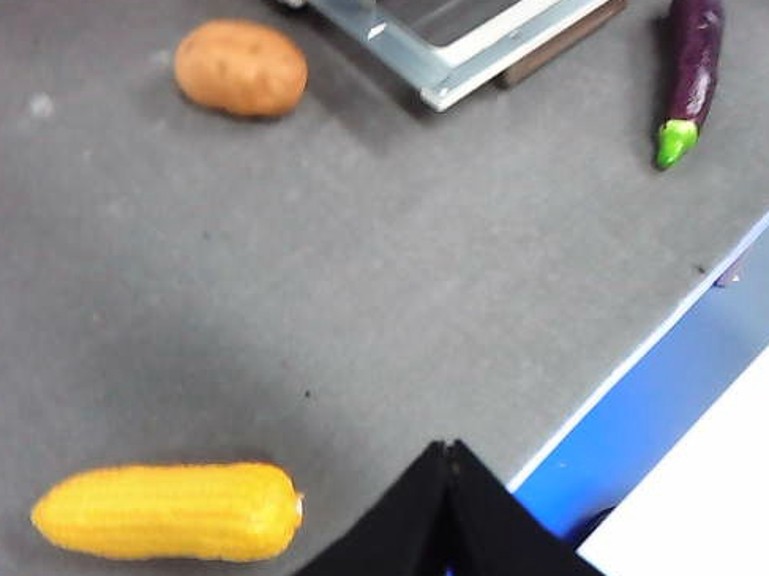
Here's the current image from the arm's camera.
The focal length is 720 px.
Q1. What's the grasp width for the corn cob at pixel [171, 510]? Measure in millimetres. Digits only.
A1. 45

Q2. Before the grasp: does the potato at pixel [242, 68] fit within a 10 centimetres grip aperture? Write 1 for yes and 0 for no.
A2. 1

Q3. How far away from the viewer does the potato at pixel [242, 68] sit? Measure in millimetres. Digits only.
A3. 480

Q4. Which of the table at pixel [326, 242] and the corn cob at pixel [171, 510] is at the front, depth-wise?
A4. corn cob

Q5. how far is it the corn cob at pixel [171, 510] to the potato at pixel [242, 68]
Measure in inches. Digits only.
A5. 11.5

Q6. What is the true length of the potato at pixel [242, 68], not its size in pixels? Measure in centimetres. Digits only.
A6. 9.0

